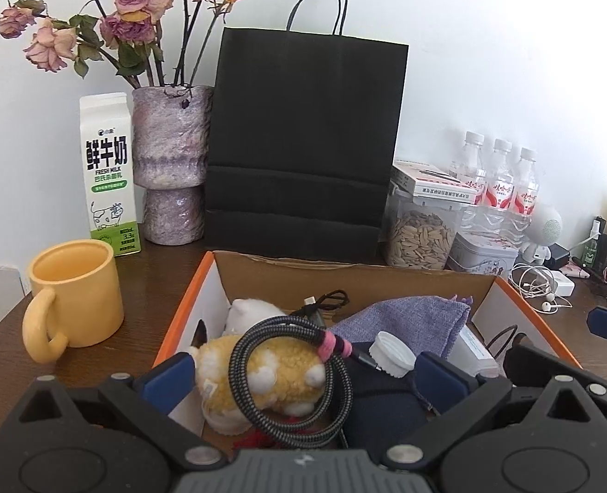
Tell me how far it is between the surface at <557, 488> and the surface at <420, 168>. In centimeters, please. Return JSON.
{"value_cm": 50.9}

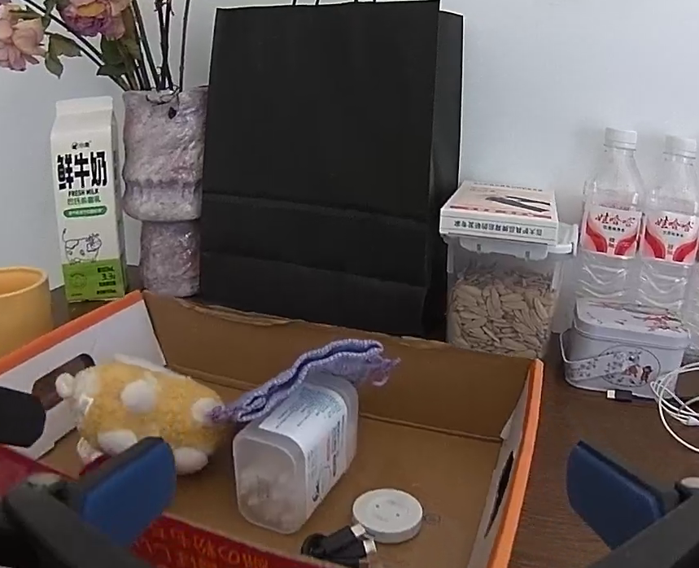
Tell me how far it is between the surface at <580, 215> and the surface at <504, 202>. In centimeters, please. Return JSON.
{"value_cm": 12.9}

